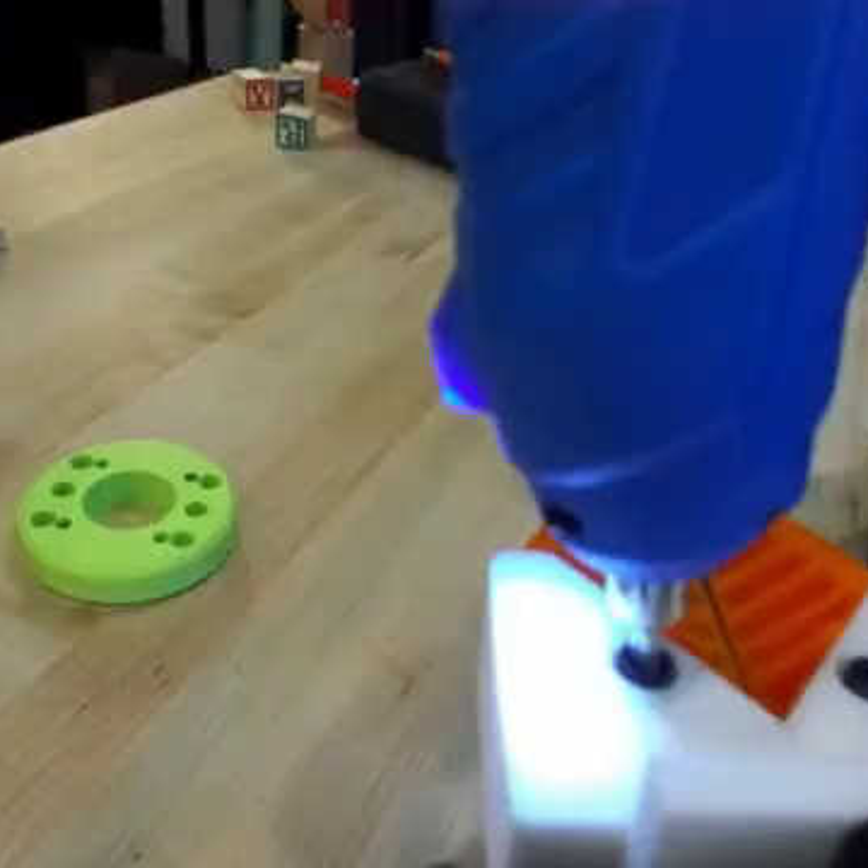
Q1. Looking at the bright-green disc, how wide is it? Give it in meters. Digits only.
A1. 0.087

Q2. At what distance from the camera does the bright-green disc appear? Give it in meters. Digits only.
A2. 0.394

